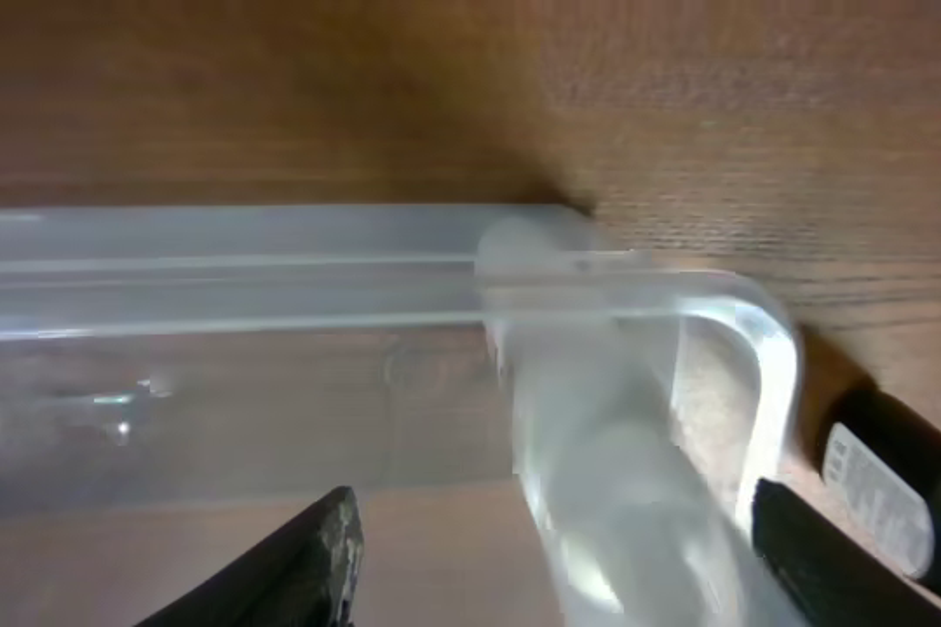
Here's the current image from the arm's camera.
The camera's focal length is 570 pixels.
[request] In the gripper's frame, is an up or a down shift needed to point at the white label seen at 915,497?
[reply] Down.
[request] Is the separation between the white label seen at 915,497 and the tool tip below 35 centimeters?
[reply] Yes.
